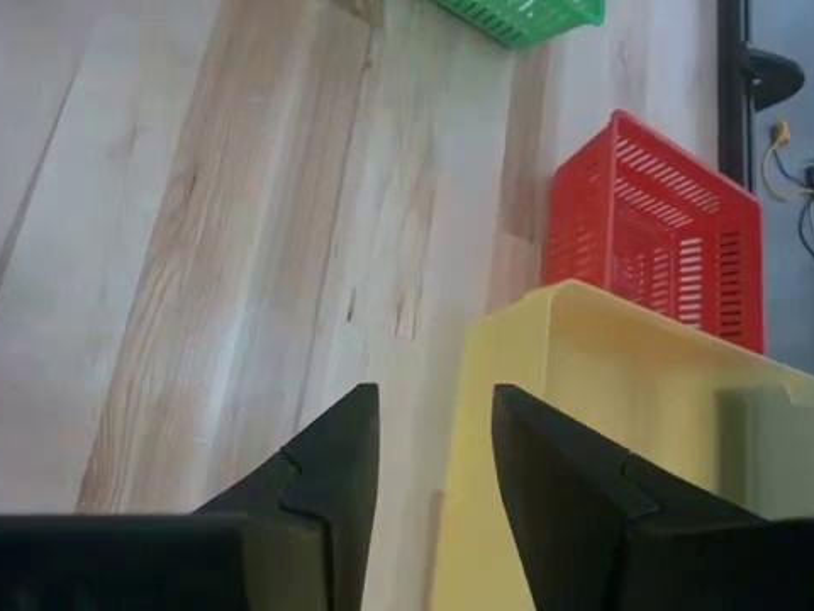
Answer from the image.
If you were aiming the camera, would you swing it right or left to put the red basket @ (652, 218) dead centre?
right
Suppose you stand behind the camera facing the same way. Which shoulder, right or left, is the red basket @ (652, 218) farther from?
left
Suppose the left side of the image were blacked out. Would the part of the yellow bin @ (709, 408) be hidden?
no
